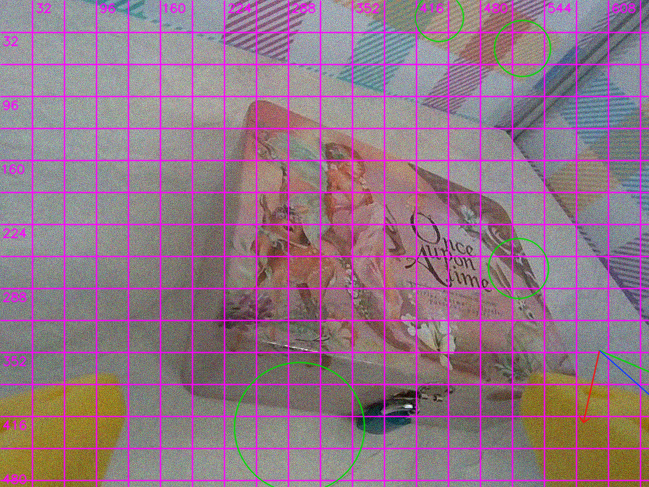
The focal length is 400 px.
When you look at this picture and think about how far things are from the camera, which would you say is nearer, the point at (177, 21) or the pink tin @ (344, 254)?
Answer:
the pink tin @ (344, 254)
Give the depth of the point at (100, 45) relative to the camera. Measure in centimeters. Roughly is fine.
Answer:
roughly 35 cm
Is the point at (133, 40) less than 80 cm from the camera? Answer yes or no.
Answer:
yes
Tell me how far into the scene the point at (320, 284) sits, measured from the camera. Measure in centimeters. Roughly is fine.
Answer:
roughly 20 cm
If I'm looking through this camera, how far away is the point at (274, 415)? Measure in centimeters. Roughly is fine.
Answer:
roughly 24 cm
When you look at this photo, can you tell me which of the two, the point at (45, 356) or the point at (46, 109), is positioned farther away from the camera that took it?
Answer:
the point at (46, 109)
